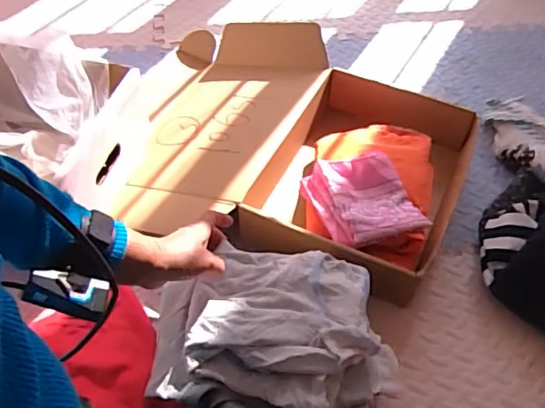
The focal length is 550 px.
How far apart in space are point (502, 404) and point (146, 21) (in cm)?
104.2

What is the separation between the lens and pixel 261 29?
3.480 ft

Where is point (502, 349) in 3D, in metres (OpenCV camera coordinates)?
(0.306, 0.194, 0.732)

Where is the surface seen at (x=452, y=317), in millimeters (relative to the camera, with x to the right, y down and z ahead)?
(249, 158, 763)

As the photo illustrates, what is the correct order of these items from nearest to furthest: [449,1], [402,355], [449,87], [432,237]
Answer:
[402,355]
[432,237]
[449,87]
[449,1]

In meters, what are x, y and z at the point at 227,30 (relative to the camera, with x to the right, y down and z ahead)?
(-0.089, -0.345, 1.093)

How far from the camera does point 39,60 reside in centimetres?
84.2

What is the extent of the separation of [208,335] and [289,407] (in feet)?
0.369

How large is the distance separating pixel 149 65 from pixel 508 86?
0.726 m

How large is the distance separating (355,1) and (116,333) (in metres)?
0.940

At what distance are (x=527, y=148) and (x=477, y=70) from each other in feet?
0.916

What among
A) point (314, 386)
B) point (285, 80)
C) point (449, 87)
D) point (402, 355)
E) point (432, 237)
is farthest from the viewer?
point (449, 87)

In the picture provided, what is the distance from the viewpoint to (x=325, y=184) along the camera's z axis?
78.7cm

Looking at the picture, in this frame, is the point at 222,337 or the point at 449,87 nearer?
the point at 222,337

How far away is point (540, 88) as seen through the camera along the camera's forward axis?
42.48 inches

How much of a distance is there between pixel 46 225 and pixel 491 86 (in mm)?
924

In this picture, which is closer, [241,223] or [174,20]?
[241,223]

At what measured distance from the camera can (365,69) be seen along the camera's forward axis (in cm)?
110.7

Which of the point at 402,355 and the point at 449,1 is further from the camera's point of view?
the point at 449,1

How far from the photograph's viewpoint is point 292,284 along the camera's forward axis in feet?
2.125

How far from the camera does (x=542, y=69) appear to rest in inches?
44.20

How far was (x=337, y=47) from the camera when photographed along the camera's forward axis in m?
1.181

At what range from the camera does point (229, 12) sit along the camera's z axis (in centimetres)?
124.4
